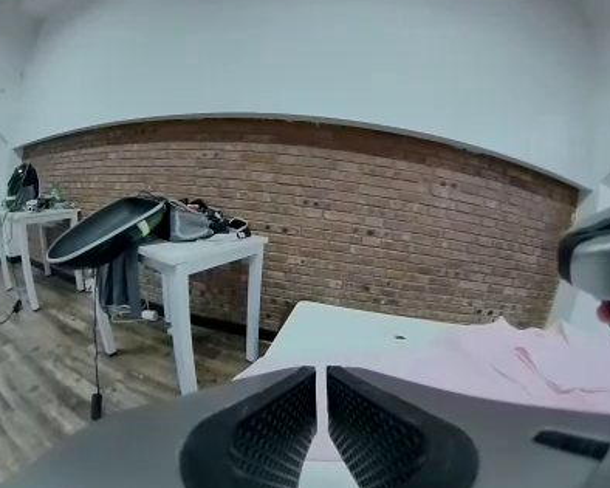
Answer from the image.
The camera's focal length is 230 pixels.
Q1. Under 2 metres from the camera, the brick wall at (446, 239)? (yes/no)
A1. yes

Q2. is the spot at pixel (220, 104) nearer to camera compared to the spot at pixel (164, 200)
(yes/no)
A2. no

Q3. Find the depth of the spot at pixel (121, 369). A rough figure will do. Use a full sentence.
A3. The camera depth at the spot at pixel (121, 369) is 1.0 metres.

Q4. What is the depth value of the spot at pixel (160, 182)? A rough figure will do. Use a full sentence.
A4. The depth of the spot at pixel (160, 182) is 1.4 metres.

